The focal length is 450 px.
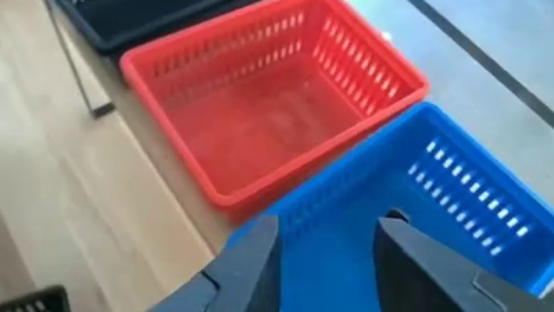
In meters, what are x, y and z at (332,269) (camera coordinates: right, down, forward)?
(0.034, 0.069, 0.273)

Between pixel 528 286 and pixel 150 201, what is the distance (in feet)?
1.104

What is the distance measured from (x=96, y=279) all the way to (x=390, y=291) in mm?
367

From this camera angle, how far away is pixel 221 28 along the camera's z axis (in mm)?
289

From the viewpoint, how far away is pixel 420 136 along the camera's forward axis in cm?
28.5

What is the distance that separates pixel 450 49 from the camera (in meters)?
1.856

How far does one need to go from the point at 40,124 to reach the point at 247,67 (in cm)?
27.0

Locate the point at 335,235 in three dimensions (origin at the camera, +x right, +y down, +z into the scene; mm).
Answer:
(37, 50, 284)

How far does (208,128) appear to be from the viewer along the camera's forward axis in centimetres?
30.8

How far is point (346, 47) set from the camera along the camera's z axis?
0.320m

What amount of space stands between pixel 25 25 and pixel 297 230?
0.466m

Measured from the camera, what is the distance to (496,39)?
1.931 metres

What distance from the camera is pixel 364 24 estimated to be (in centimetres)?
30.1

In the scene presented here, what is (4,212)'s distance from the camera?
41.9 cm

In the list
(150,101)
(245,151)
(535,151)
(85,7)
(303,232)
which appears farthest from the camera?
(535,151)

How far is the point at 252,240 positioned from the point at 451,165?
8.60 inches

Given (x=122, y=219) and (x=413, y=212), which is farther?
(x=122, y=219)

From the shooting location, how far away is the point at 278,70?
34.4cm

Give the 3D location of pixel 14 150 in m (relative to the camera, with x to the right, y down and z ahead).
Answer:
(-0.263, -0.006, 0.455)

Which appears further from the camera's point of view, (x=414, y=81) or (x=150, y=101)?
(x=414, y=81)

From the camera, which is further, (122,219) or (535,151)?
(535,151)

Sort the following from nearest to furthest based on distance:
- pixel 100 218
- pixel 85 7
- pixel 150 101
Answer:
pixel 150 101, pixel 85 7, pixel 100 218

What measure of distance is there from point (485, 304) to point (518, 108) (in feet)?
6.232
